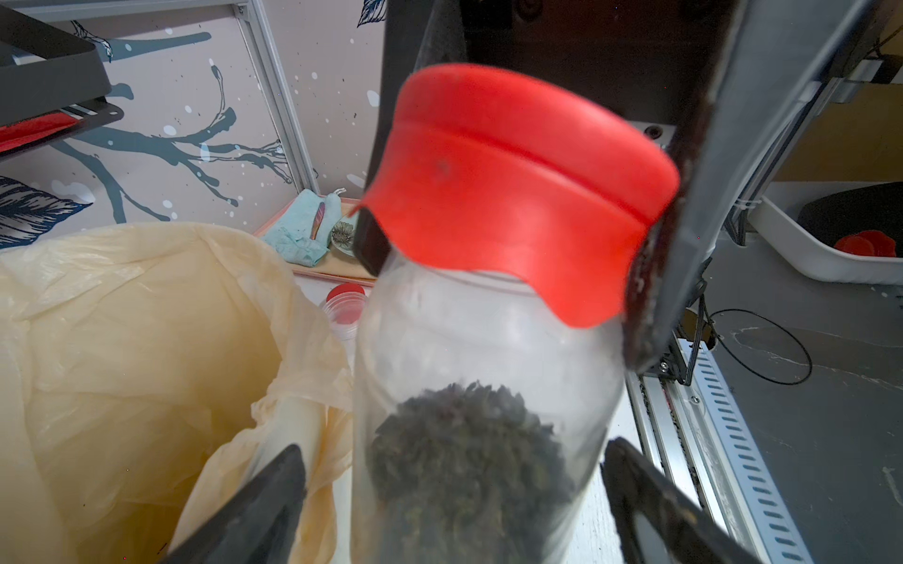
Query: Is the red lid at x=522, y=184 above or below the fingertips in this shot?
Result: The red lid at x=522, y=184 appears above the fingertips in the shot.
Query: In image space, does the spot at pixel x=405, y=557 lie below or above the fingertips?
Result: The spot at pixel x=405, y=557 appears below the fingertips in the shot.
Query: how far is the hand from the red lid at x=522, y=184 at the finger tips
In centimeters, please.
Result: Looks like 8.0cm.
